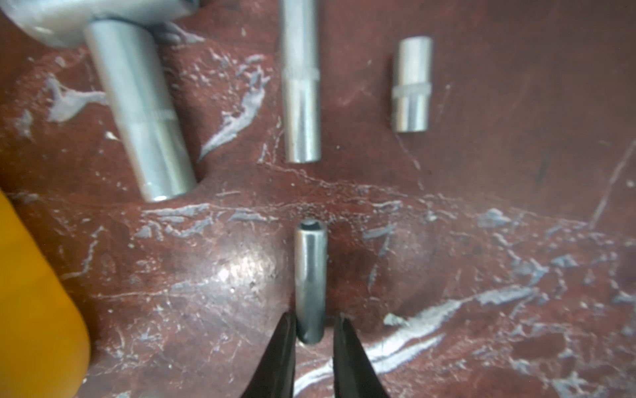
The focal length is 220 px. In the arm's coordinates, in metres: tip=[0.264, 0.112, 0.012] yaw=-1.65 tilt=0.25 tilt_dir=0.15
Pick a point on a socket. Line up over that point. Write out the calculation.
Socket: pixel (310, 276)
Going straight down, the gripper lands at: (314, 323)
Offset right in the image: about -0.001 m
Offset up in the image: about 0.023 m
Image right, in the arm's axes = (cos(yaw), sin(yaw)) = (cos(-1.65), sin(-1.65)) = (-0.079, -0.997)
Image up, in the arm's axes = (-sin(yaw), cos(yaw)) = (0.997, -0.079)
Move = offset right * image right + offset up * image up = -0.001 * (-0.079, -0.997) + 0.023 * (0.997, -0.079) = (0.023, -0.001) m
Target = tip + move = (0.264, 0.112) + (0.023, -0.001) = (0.287, 0.111) m
Length of the move = sqrt(0.023^2 + (-0.001)^2) = 0.023 m
Lined up before moving (within 0.02 m)? 0.023 >= 0.02, so no
